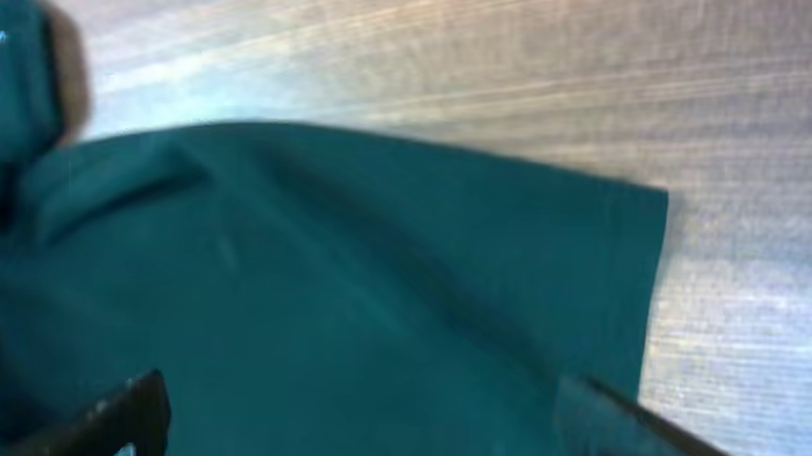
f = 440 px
how far forward along the gripper's pointing direction is the fabric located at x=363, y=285 relative to the finger tips
In cm, please. Reply in plain English.
About 9.0 cm.
For the fabric, what's the left/right correction for the gripper (cm)? Reply in plain English.
I'd say 0.4 cm to the left.
